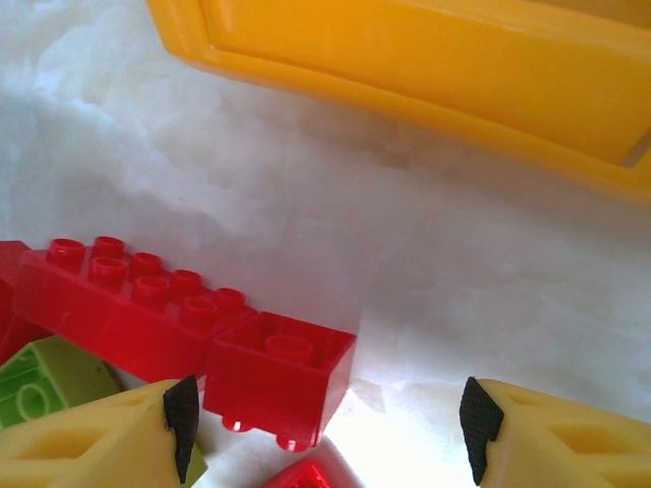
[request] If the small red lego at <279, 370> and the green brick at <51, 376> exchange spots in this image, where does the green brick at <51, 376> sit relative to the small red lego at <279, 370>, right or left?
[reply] Right.
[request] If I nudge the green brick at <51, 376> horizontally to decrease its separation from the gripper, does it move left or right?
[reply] Right.
